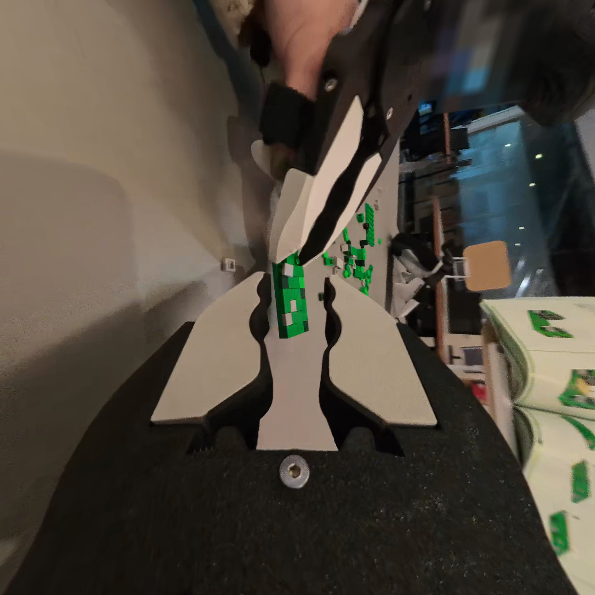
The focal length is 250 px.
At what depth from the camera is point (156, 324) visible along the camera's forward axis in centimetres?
11.9

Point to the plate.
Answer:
(290, 304)

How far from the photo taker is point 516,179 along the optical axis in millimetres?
4070

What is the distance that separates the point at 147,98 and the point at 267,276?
103 mm

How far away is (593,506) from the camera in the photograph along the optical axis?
0.283 m

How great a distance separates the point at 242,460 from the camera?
5.1cm

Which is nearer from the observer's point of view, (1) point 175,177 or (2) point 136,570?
(2) point 136,570

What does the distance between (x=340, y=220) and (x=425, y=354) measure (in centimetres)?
11.9

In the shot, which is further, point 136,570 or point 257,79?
point 257,79

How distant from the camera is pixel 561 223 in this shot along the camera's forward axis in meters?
3.519

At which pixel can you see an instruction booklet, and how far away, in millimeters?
[551,370], 318 millimeters

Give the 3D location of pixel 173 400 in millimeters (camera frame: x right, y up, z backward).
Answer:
(-32, -27, -66)

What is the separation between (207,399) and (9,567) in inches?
3.36

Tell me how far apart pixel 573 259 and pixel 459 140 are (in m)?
2.147

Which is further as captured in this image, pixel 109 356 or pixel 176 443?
pixel 109 356

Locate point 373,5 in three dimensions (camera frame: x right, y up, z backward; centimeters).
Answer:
(3.1, 11.8, -10.3)

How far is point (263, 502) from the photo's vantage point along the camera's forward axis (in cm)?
4.5

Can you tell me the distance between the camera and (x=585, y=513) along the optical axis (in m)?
0.283

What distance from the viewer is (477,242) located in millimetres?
4047
